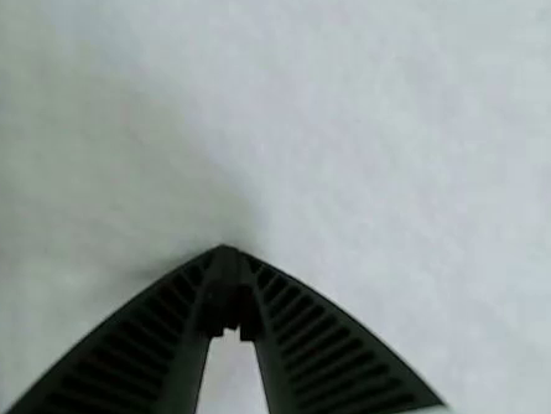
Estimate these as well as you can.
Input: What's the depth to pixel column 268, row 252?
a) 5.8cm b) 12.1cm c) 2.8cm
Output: b)
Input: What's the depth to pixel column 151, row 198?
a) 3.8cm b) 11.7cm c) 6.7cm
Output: b)
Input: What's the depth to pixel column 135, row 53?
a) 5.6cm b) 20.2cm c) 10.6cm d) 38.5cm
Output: c)
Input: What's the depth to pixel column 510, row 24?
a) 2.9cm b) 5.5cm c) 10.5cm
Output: c)
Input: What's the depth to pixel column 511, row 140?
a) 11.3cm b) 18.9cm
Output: a)
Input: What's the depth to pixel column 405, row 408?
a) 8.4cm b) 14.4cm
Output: a)
